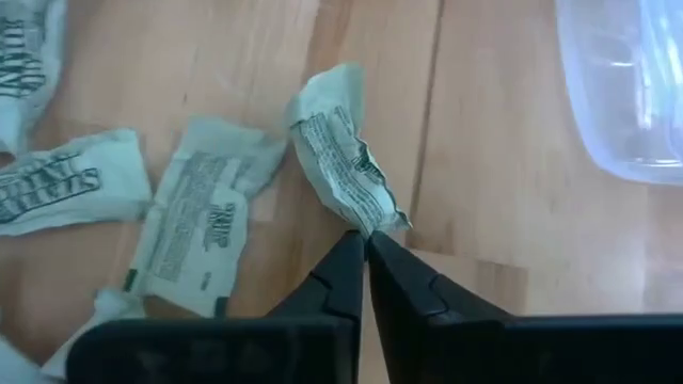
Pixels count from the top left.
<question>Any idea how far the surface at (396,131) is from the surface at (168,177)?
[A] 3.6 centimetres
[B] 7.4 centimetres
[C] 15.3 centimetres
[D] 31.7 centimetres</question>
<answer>[B]</answer>
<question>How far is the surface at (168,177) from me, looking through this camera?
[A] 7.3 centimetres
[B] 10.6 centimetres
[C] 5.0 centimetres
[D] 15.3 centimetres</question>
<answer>[B]</answer>
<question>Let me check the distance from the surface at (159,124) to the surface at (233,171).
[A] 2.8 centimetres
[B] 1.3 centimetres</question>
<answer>[A]</answer>
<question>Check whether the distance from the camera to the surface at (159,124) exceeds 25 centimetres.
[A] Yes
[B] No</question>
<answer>[B]</answer>
